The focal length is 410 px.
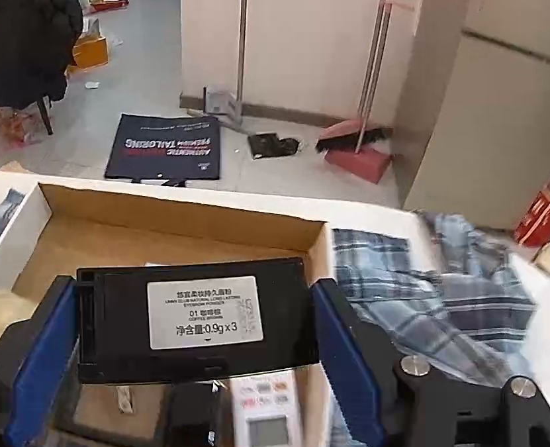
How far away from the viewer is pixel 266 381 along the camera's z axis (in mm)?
248

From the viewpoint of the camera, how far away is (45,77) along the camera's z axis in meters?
1.219

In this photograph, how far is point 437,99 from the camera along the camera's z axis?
1.156 meters

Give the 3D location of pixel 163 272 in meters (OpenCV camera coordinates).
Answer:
(-0.031, 0.014, 0.111)

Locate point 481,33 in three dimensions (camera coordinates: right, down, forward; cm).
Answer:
(60.0, -48.9, 93.5)

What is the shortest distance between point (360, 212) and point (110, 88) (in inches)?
71.49

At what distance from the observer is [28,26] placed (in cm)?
103.4

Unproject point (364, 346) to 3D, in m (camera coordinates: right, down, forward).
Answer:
(0.021, 0.028, 0.089)

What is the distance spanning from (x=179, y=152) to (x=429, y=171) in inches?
36.76

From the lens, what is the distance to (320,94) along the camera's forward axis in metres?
1.639

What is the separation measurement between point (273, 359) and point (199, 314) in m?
0.024

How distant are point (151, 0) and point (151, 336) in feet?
11.161

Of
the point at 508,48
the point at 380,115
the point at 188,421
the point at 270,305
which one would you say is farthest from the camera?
the point at 380,115

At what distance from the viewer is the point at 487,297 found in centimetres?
29.8

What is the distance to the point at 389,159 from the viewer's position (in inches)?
64.54

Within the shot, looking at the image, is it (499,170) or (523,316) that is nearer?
(523,316)

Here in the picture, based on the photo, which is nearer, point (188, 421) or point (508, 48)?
point (188, 421)

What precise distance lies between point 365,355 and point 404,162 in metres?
1.483

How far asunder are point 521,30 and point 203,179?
46.53 inches

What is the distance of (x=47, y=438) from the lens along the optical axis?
20.7 centimetres

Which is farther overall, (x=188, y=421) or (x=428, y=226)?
(x=428, y=226)

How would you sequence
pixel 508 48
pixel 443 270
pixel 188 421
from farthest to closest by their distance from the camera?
pixel 508 48 > pixel 443 270 > pixel 188 421

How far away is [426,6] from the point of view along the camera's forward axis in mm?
1264
